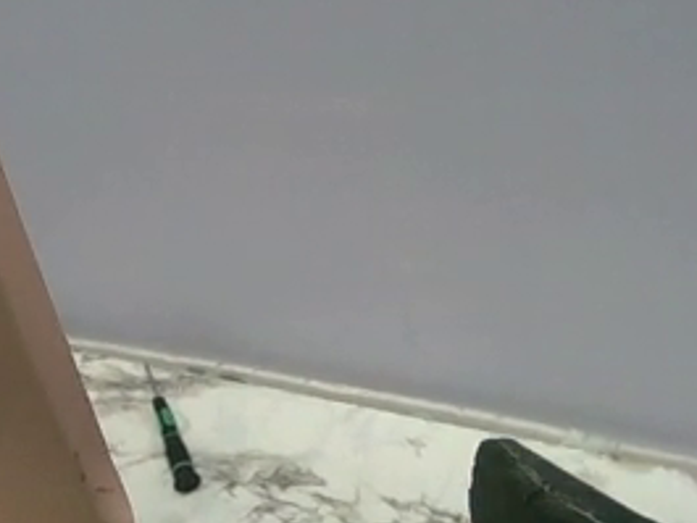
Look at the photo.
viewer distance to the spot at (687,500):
0.637 meters
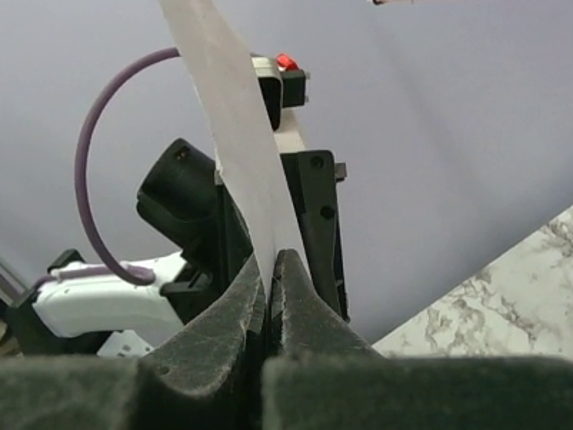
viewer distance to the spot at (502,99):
0.786 meters
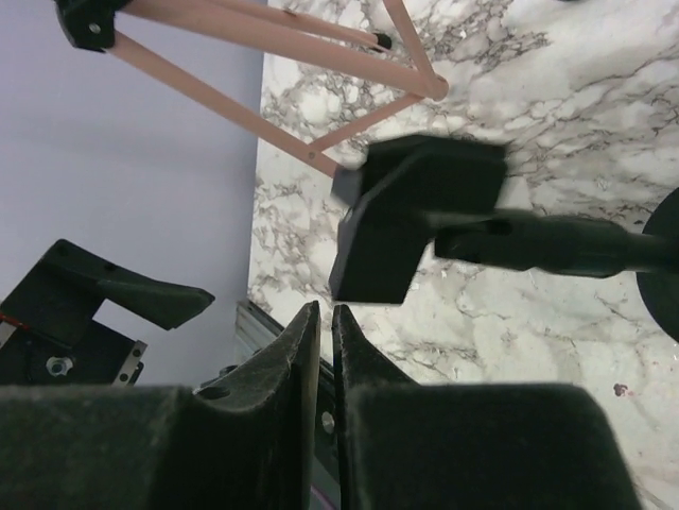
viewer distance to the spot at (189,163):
0.747 meters
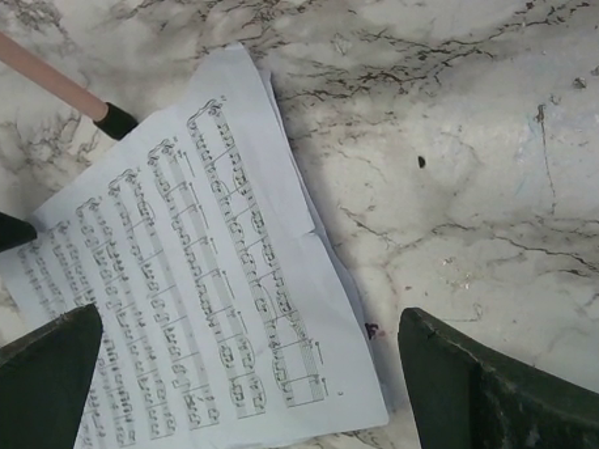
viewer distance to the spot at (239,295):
0.296 meters
